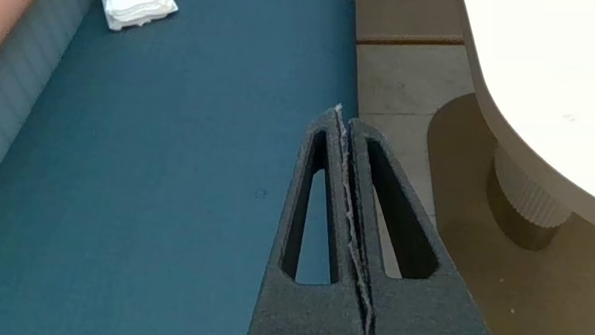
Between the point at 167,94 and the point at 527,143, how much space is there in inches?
26.27

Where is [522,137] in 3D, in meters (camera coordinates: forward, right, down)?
(0.341, 0.150, -0.020)

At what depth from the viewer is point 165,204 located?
0.728 m

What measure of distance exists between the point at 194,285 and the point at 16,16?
49.7 cm

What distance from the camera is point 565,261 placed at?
115.6 cm

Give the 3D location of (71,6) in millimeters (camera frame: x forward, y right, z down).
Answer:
(1009, -454, -323)

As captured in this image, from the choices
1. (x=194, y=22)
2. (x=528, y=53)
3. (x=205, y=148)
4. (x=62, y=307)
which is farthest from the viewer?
(x=194, y=22)

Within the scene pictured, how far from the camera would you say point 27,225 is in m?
0.728

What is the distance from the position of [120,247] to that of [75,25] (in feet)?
1.833

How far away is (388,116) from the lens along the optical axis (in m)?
1.561

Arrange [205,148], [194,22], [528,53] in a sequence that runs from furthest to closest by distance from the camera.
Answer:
[194,22]
[205,148]
[528,53]

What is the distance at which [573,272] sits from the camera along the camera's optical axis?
1136 millimetres

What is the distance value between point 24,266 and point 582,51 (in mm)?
692

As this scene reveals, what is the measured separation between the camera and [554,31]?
1.346 ft

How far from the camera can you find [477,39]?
0.410 metres

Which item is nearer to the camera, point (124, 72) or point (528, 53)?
point (528, 53)

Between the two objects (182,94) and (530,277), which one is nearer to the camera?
(182,94)

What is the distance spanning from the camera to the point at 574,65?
38.4 cm

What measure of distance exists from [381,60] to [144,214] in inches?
47.05

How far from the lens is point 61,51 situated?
3.220 feet

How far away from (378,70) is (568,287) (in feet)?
2.884

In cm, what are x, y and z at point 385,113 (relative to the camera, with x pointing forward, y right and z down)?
(156.5, 26.9, -16.8)

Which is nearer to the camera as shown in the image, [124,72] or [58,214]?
[58,214]
